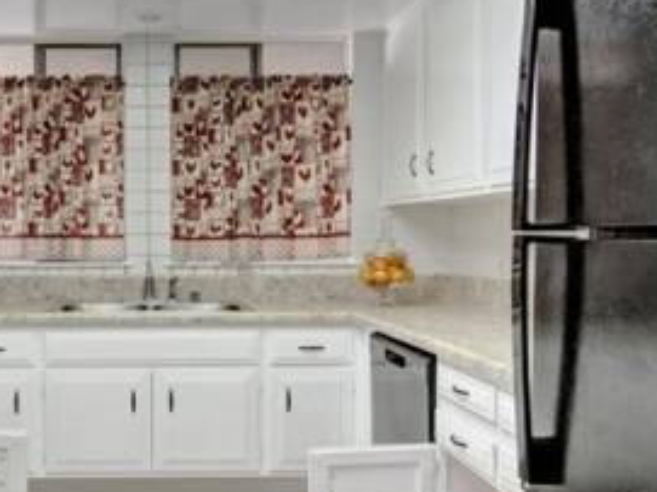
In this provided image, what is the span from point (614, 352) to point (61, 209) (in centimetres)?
323

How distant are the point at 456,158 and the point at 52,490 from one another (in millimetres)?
2183

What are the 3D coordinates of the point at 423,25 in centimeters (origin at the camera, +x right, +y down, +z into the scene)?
(36, -94, 347)

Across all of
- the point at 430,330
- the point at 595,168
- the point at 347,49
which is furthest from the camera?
the point at 347,49

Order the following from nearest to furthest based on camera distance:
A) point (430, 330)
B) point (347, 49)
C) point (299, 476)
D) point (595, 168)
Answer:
point (595, 168)
point (430, 330)
point (299, 476)
point (347, 49)

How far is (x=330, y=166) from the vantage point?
4.00 m

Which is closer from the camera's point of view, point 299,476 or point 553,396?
point 553,396

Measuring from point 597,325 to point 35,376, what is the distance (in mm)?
2672

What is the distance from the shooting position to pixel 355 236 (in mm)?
4030

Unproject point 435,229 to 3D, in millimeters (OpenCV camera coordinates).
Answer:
(463, -83, 3979)

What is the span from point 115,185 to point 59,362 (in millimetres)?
1025

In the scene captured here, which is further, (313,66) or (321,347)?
(313,66)

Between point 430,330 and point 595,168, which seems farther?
point 430,330

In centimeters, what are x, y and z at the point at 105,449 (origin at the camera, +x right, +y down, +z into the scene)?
(-96, 87, 317)

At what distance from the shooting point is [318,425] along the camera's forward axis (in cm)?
337

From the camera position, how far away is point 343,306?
3.85 m

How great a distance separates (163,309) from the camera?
3.65 metres

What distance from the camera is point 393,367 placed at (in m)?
2.90

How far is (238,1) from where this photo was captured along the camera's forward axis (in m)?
3.30

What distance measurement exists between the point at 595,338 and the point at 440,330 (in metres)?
1.80

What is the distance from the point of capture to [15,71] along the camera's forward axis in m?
3.71

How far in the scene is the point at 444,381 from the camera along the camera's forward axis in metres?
2.44

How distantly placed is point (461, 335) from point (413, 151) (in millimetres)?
1183
